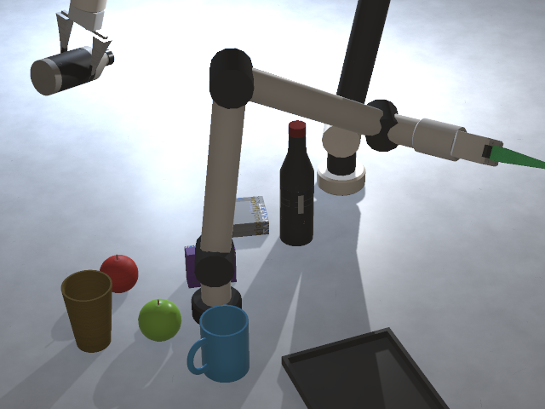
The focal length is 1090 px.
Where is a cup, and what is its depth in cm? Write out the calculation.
Pixel: (89, 313)
Edges: (86, 270), (86, 351)
Size in the image = 351 - 270 = 81 px
Real size ≈ 12.6 cm
Distance = focal length * real size / size in the image = 1090 * 12.6 / 81 = 169.6 cm
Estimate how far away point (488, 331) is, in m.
1.73
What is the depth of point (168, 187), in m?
2.08
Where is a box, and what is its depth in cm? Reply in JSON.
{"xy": [250, 217], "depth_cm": 194.9}
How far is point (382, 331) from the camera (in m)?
1.71
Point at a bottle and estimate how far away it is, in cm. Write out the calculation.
Pixel: (296, 189)
Edges: (279, 183), (313, 183)
Size in the image = 313 - 279 = 34 px
Real size ≈ 5.8 cm
Distance = focal length * real size / size in the image = 1090 * 5.8 / 34 = 185.9 cm
